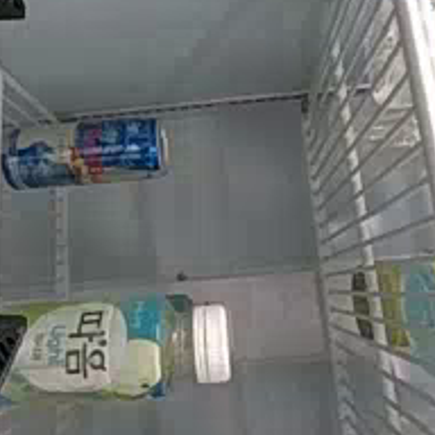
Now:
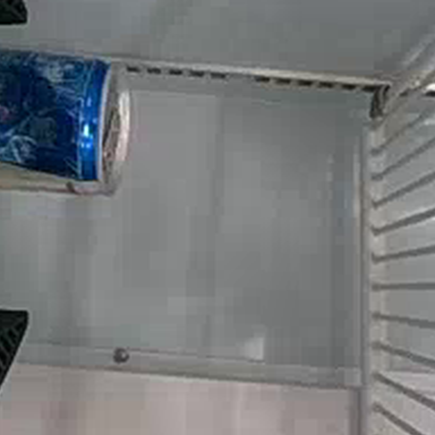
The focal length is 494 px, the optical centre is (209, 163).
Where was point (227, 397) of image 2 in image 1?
[246, 284]
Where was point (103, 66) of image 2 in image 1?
[153, 120]
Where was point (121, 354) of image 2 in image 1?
[181, 276]
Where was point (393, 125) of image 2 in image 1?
[313, 115]
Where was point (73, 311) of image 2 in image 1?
[151, 255]
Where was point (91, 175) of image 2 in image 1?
[157, 167]
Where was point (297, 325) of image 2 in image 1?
[281, 240]
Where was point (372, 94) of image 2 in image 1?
[300, 100]
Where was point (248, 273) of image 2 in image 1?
[247, 215]
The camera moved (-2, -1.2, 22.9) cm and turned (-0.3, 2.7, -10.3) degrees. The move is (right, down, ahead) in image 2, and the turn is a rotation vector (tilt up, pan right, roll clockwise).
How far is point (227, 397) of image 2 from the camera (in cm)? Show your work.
In image 1: (246, 284)
Lens distortion: small
Without the rotation = (246, 284) rotated by (0.3, -2.7, 10.3) degrees = (201, 284)
Parallax in y = 284 - 397 = -113 px
Pixels from centre = 284 - 163 = 121 px
Depth = (focal length × move down - pixels from centre × move ahead) / parallax = (494 × (-1.2) - 121 × 22.9) / (-113) = (-592.8 - 2770.9) / (-113) = -3363.7 / (-113) = 29.8 cm
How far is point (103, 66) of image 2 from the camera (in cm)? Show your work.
In image 1: (153, 120)
Lens distortion: small
Without the rotation = (153, 120) rotated by (0.3, -2.7, 10.3) degrees = (138, 106)
Parallax in y = 106 - 66 = 40 px
Pixels from centre = 106 - 163 = -57 px
Depth = (focal length × move down - pixels from centre × move ahead) / parallax = (494 × (-1.2) - (-57) × 22.9) / 40 = (-592.8 - (-1305.3)) / 40 = 712.5 / 40 = 17.8 cm
